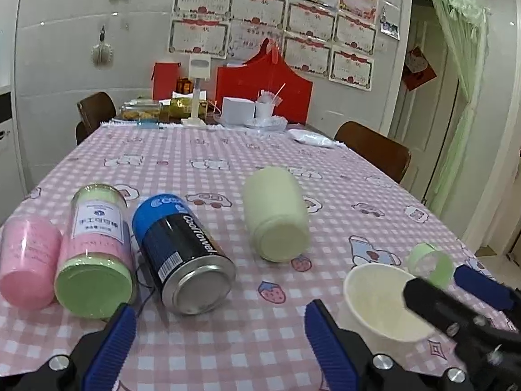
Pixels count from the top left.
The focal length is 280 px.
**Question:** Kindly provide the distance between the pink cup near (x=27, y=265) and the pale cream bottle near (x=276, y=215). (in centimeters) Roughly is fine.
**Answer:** 23 cm

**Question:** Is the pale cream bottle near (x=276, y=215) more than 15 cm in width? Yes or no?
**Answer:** No

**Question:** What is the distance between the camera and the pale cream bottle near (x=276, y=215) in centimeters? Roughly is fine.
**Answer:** 28 cm

